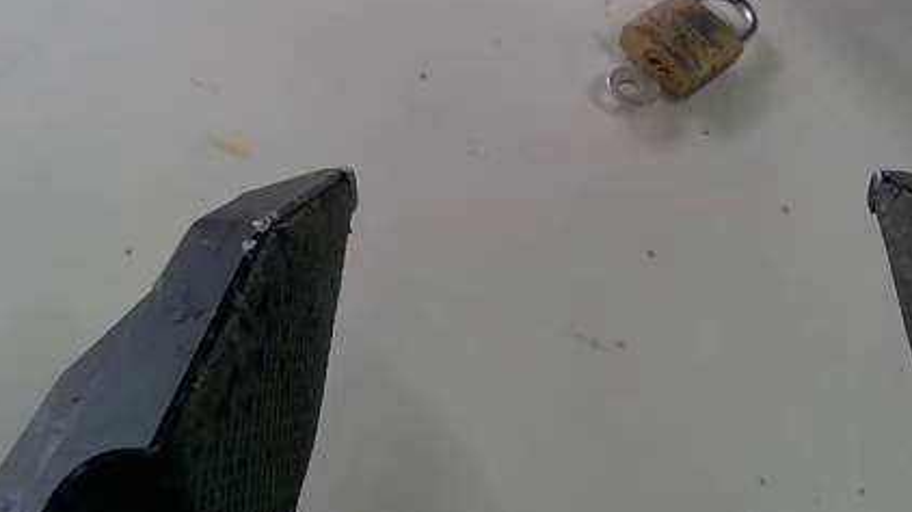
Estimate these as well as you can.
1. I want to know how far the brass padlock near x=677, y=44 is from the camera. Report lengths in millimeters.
207 mm
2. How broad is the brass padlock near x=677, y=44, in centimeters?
2.3 cm
